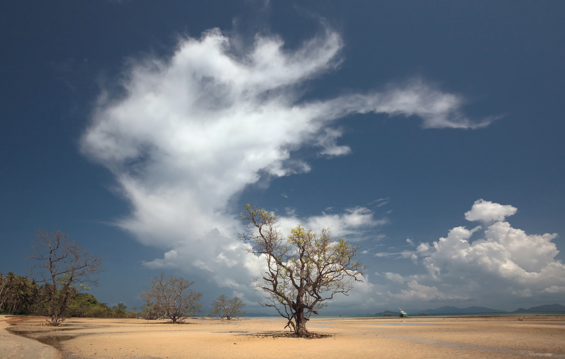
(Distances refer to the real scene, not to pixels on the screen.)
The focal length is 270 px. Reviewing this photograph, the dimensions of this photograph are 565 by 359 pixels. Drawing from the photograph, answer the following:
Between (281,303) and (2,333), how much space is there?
1050 inches

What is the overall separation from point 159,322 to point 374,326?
47.3m

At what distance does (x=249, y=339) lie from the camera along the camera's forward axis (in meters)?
24.0

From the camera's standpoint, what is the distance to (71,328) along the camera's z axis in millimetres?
36156

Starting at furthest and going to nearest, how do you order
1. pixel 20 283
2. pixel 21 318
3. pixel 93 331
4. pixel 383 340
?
pixel 20 283, pixel 21 318, pixel 93 331, pixel 383 340

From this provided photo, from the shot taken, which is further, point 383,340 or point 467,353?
point 383,340

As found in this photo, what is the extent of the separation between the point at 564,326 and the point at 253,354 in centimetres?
4039

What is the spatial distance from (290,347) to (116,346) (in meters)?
12.6

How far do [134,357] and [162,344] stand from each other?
7142 mm

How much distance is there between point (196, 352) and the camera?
16.7 meters

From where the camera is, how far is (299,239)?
83.0 ft

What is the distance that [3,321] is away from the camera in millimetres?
42844

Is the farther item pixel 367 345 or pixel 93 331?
pixel 93 331

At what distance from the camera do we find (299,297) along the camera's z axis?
2511 centimetres

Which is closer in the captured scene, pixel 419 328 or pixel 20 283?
pixel 419 328

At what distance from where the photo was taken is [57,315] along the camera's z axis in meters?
38.5

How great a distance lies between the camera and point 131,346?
1938 cm

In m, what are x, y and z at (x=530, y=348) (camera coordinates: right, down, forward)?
(15.64, 10.69, 16.83)

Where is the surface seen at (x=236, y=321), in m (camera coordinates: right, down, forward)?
(-13.50, 41.31, 77.44)

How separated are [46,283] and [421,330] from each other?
5217cm

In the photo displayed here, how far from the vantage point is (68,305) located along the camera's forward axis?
132 ft

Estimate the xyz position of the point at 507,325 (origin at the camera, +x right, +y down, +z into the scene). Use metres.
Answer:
(33.81, 21.89, 40.03)

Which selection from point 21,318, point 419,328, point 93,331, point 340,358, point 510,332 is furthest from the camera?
point 21,318
